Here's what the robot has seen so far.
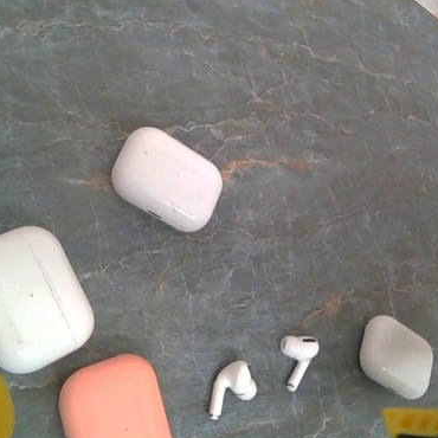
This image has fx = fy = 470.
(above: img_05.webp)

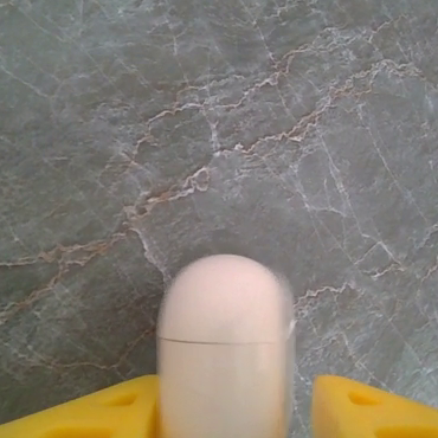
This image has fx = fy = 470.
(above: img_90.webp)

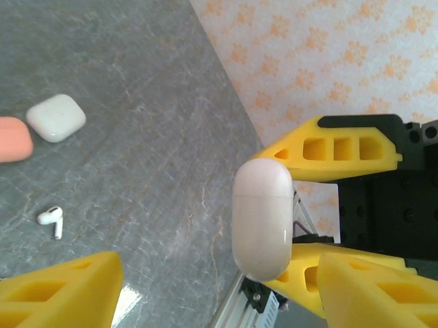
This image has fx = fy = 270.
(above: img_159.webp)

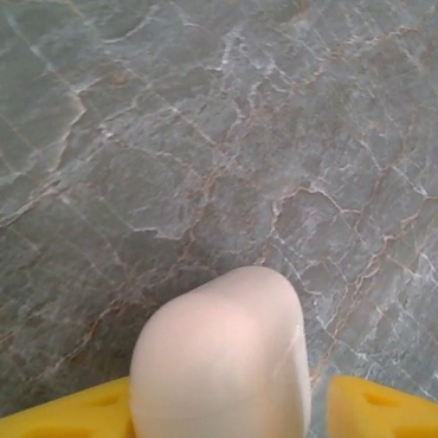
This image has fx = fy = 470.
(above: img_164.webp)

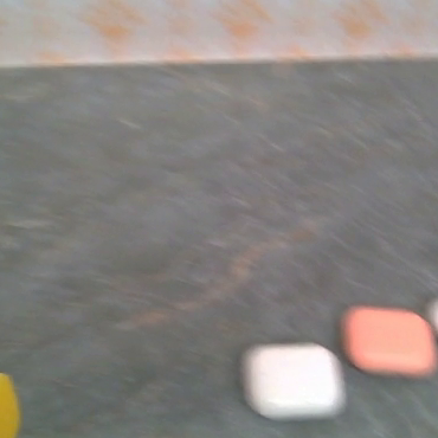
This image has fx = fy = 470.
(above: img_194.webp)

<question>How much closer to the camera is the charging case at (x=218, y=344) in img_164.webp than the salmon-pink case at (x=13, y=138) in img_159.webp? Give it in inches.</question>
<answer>7 inches</answer>
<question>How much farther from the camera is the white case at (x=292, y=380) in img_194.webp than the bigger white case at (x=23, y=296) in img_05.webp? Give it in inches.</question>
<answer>4 inches</answer>
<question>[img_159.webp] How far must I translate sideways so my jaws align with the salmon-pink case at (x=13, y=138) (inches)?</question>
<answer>left: 8 inches</answer>
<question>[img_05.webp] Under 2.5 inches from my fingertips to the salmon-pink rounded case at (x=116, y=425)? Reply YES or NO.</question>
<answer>NO</answer>
